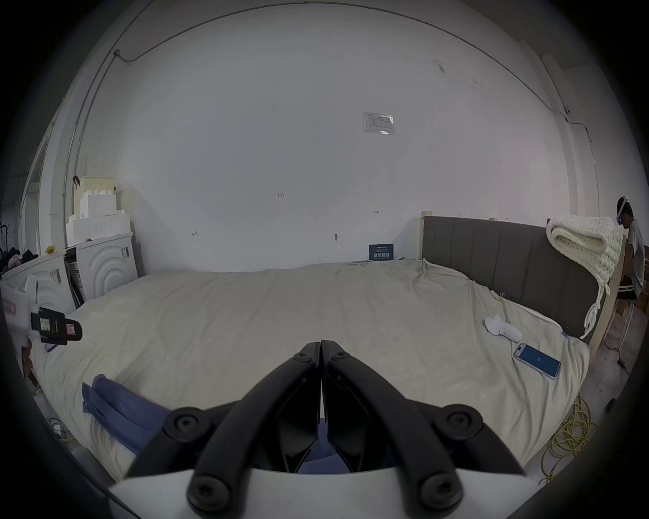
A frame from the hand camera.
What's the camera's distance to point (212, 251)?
117.2 cm.
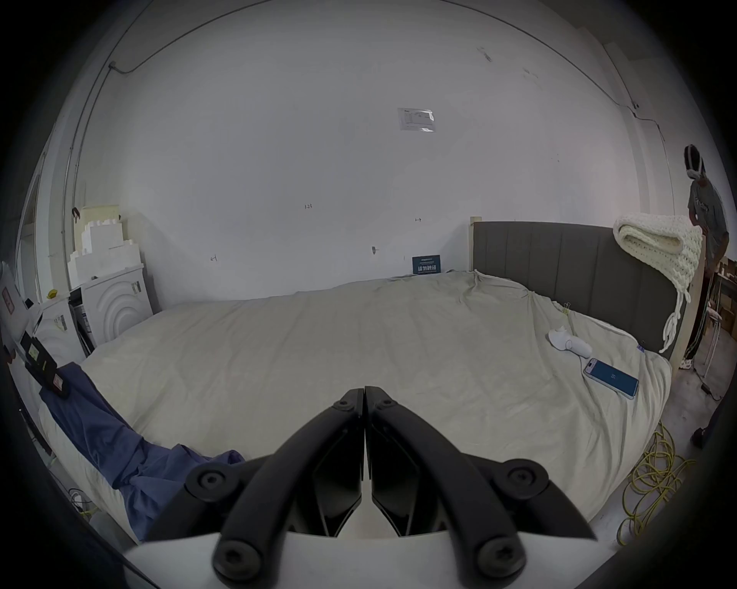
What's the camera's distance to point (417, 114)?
98.8 cm.
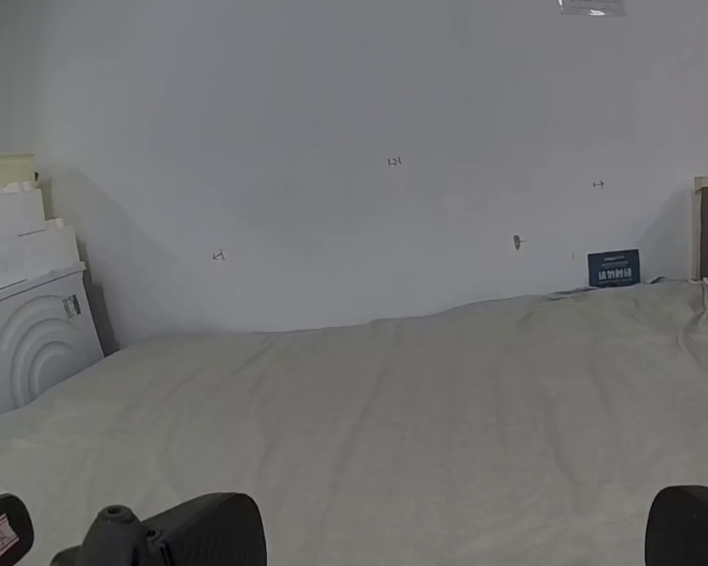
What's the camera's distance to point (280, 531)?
42.8 cm.
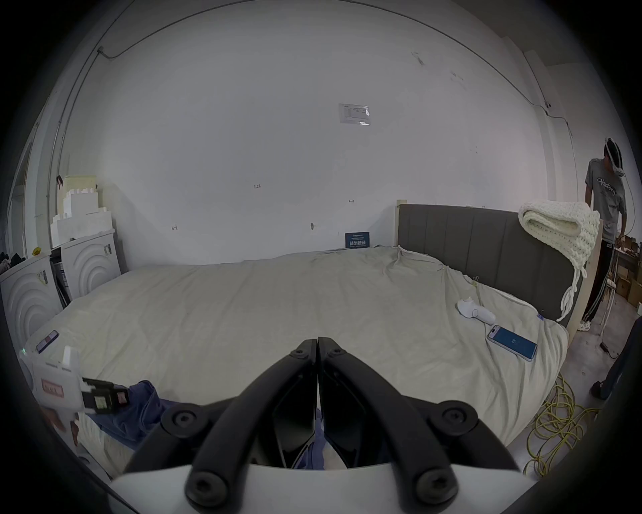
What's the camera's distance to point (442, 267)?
72.9 cm.
